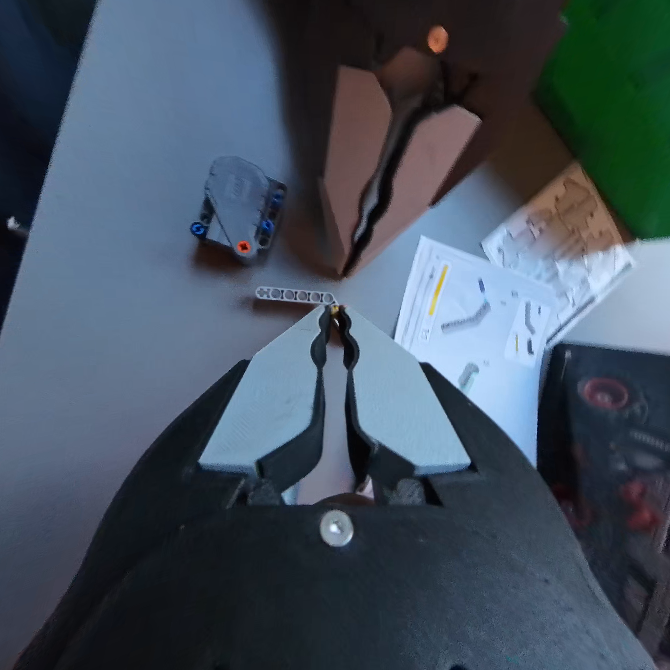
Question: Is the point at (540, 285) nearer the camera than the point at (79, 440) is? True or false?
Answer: False.

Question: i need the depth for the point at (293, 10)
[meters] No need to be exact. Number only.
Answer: 0.17

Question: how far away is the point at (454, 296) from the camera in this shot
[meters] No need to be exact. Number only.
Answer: 0.21

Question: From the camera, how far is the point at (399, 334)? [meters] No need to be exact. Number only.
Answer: 0.20

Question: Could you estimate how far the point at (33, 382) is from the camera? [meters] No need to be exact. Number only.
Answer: 0.16

